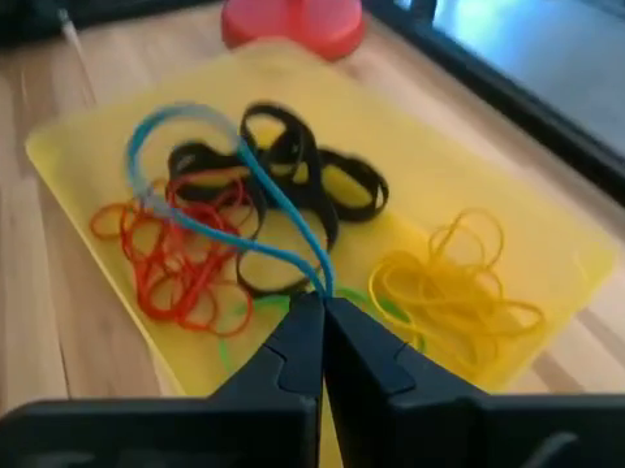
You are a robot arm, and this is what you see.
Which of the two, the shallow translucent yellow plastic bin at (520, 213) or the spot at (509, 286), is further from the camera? shallow translucent yellow plastic bin at (520, 213)
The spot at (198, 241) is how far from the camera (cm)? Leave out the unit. 26.0
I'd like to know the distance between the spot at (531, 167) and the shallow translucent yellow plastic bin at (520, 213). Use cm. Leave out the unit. 5.8
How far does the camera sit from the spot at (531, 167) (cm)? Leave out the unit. 32.3
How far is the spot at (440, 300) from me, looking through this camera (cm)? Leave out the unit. 23.6
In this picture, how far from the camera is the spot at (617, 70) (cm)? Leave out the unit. 216.4
